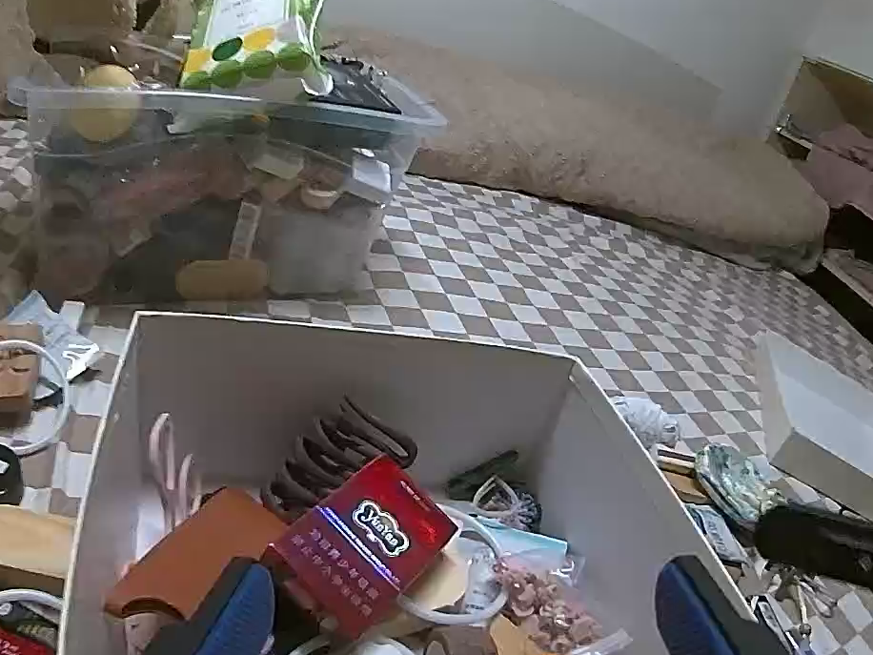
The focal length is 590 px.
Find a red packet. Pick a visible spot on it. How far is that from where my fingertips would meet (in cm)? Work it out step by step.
Where the fingertips would meet: at (458, 562), depth ≈ 13.1 cm
Red packet: at (361, 543), depth ≈ 25.8 cm
Ahead = object depth - fingertip depth = 25.8 - 13.1 = 12.7 cm
Right of the fingertips ≈ -4.4 cm
Down from the fingertips ≈ 2.6 cm
Total distance = sqrt(ahead^2 + right^2 + down^2) = sqrt(12.7^2 + (-4.4)^2 + 2.6^2) = 13.7 cm
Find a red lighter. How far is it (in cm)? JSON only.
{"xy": [4, 648], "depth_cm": 18.7}
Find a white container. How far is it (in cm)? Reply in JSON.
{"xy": [361, 367], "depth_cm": 31.8}
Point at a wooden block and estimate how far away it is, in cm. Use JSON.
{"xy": [23, 539], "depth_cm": 23.1}
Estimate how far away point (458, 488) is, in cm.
39.4
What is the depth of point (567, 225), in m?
0.98
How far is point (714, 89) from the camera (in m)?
1.32
